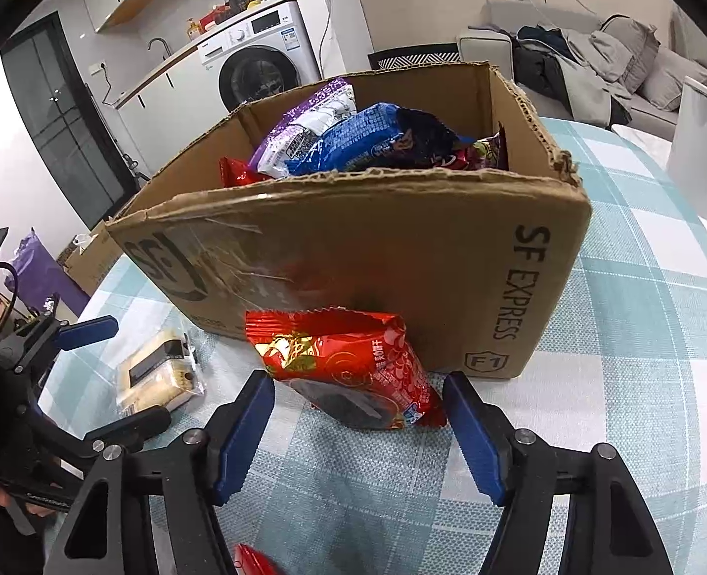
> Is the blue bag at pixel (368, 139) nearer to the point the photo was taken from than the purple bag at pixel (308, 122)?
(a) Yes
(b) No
a
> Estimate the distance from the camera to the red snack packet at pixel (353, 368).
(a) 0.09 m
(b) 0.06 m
a
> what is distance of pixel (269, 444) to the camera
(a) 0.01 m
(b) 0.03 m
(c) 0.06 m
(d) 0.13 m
d
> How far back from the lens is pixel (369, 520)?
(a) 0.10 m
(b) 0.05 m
a
